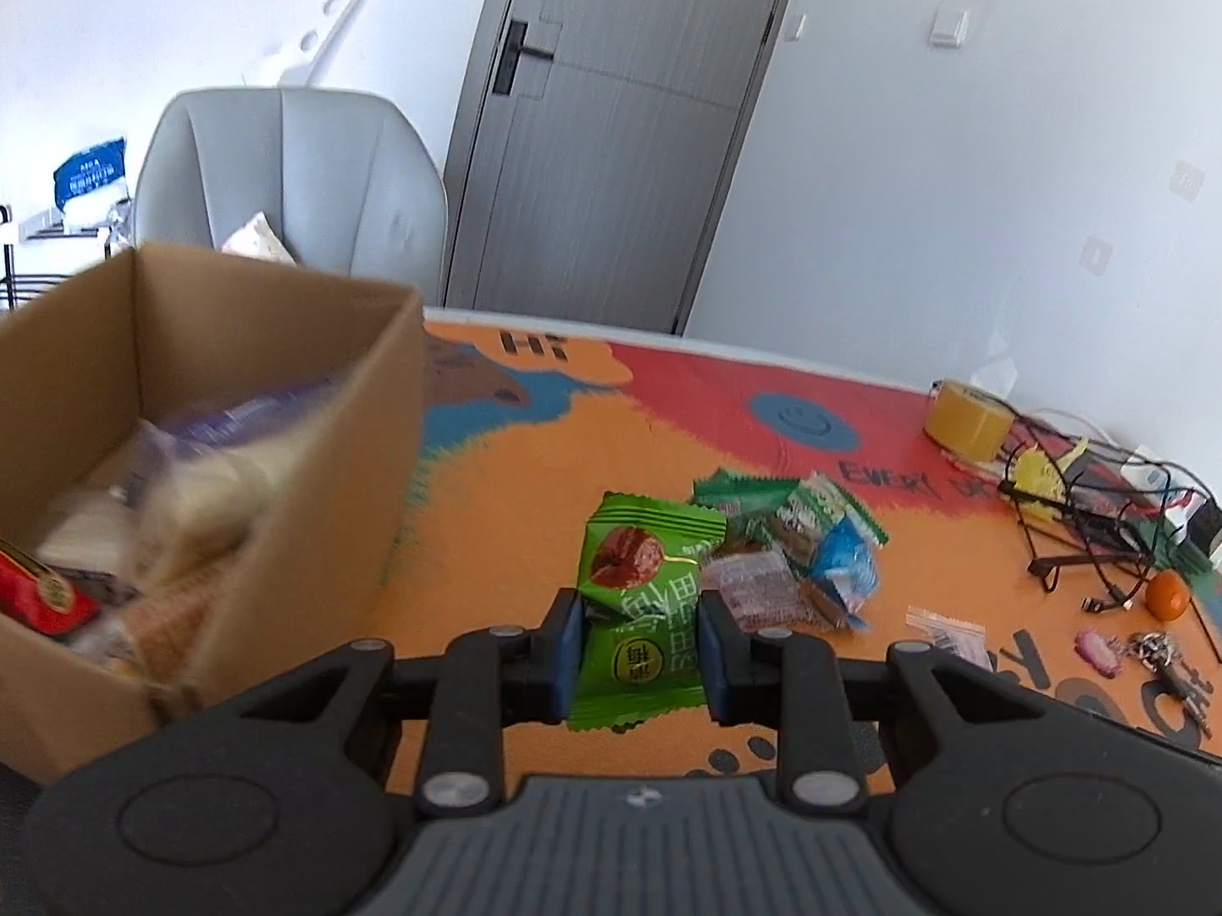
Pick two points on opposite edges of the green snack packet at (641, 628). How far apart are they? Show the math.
Physical size ≈ 5.5 cm
Opposite edges: (630, 722), (658, 500)
Size in pixels = √((658 − 630)² + (722 − 500)²) = 224 px
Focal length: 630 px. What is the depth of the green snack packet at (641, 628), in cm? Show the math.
Distance = focal length × physical size ÷ size in pixels = 630 × 5.5 ÷ 224 = 15.5 cm
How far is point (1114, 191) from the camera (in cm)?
67.7
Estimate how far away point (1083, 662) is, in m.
0.30
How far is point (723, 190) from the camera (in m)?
1.89
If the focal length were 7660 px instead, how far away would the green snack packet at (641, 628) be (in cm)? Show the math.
Distance = focal length × physical size ÷ size in pixels = 7660 × 5.5 ÷ 224 = 188.1 cm
